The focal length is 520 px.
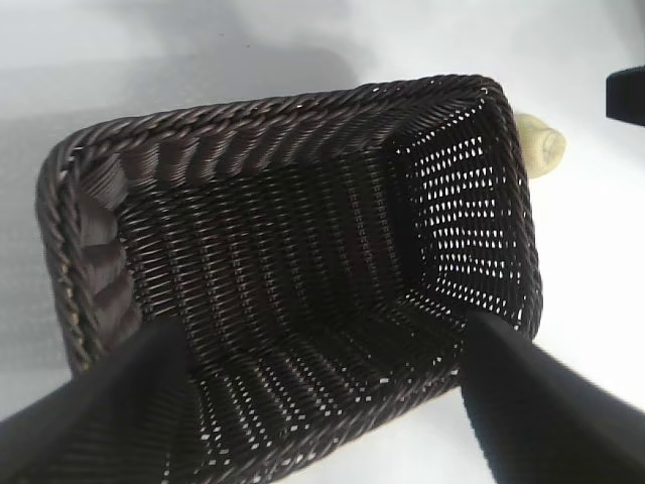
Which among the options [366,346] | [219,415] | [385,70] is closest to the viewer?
[219,415]

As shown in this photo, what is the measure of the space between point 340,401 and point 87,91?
0.816 ft

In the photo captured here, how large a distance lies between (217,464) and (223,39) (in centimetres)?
27.5

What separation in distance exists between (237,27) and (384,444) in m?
0.335

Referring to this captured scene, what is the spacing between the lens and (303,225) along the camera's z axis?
38.7 centimetres

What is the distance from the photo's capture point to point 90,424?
0.076 m

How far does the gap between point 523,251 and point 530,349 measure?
0.270 meters

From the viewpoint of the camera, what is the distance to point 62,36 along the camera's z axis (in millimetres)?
326

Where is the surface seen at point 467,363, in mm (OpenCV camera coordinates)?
(32, 31, 120)

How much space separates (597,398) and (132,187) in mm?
293

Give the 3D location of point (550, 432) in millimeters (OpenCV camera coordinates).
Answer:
(35, 32, 82)

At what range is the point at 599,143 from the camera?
51.2cm

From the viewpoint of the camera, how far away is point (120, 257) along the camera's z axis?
1.032ft

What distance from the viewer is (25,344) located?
1.025ft

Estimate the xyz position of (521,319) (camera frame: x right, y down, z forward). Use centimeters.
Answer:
(13.3, 6.3, 36.1)

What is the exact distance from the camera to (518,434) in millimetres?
94

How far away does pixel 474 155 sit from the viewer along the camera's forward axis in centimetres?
36.8

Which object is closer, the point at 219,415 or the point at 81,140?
the point at 81,140

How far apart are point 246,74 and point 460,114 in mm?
155

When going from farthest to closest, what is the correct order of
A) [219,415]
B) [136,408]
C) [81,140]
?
[219,415], [81,140], [136,408]

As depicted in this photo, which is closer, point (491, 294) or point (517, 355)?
point (517, 355)

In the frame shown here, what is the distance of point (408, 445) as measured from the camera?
1.387 feet

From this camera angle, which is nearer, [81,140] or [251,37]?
[81,140]
